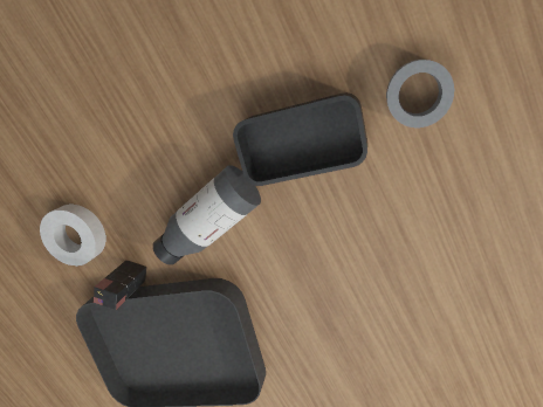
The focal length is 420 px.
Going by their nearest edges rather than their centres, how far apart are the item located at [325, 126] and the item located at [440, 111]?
21 mm
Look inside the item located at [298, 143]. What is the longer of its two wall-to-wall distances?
99 mm
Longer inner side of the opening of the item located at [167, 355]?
192 mm
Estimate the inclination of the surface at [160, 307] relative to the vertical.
90 deg
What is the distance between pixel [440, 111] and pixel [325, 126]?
92 mm
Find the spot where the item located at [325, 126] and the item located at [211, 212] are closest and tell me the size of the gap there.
8 mm
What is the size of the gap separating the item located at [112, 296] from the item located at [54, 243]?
27 mm
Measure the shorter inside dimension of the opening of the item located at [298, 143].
50 mm
